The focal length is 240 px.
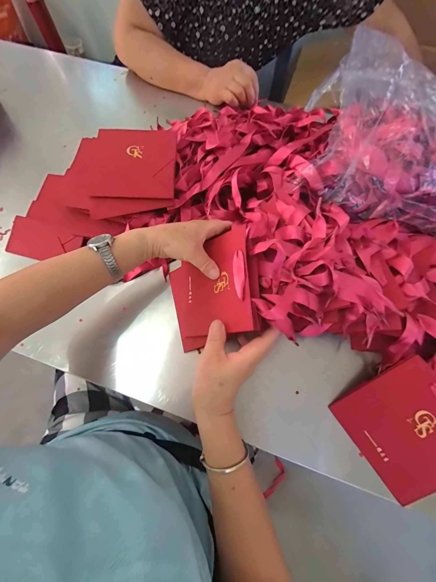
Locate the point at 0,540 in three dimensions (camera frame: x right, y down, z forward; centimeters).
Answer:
(-14.8, 16.9, 16.3)

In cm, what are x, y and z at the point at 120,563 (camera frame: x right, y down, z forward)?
(-7.0, 19.5, 17.2)

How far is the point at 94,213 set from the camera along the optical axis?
15.91 inches

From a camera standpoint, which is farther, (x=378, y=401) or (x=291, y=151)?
(x=291, y=151)

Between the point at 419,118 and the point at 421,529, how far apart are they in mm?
1463

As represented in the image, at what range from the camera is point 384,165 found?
356mm

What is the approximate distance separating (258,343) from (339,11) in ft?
2.870

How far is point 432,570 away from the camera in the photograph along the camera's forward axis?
0.886 metres

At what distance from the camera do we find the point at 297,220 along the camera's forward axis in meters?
0.343

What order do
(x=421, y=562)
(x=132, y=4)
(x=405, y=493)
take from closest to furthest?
(x=405, y=493), (x=132, y=4), (x=421, y=562)

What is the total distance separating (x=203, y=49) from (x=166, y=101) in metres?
0.185

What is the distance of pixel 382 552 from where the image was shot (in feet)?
3.248

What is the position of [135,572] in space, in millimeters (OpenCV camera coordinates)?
(-58, 198, 169)

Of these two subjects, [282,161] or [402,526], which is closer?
[282,161]

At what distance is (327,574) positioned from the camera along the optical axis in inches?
33.29

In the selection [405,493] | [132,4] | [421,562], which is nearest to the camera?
[405,493]

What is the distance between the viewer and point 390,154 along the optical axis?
35.0 cm

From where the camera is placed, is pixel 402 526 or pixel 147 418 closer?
pixel 147 418

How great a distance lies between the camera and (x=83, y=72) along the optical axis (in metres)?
0.649

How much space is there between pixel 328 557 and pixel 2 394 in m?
1.452

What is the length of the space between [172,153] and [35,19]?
1.330 meters

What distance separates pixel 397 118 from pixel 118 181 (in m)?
0.431

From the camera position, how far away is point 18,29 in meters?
1.052
